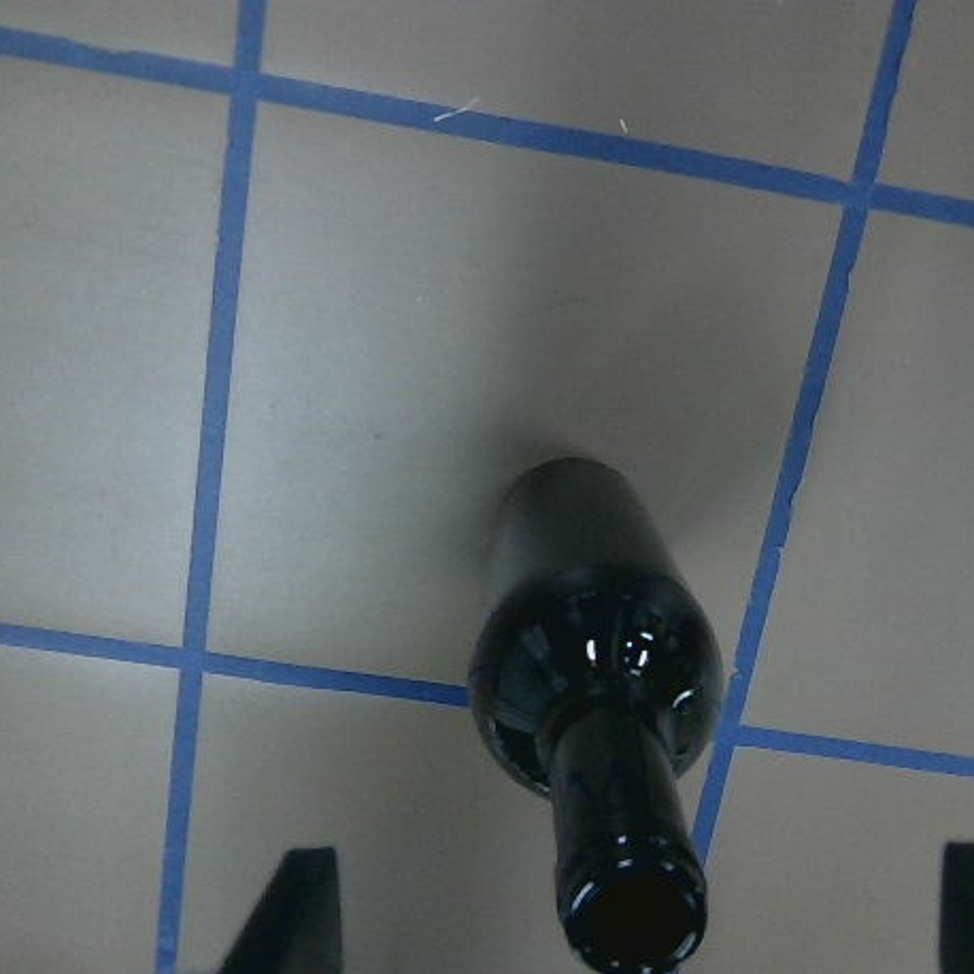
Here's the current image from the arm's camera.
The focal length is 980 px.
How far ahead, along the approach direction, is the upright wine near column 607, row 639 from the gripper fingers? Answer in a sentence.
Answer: In the pointing direction, the distance still to close between the jaws and the upright wine near column 607, row 639 is 0.098 m.
